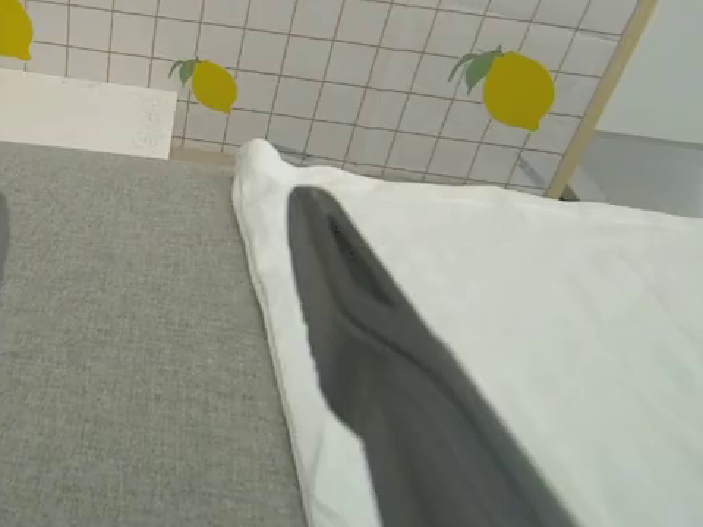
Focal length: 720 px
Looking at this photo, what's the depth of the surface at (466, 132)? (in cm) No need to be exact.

approx. 92 centimeters

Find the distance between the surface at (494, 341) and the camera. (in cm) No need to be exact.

approx. 28 centimeters

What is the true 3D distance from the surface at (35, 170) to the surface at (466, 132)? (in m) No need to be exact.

approx. 0.68 meters

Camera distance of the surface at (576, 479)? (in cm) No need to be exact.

approx. 24 centimeters

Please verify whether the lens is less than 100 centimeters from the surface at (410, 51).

yes

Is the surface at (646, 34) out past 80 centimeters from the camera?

yes

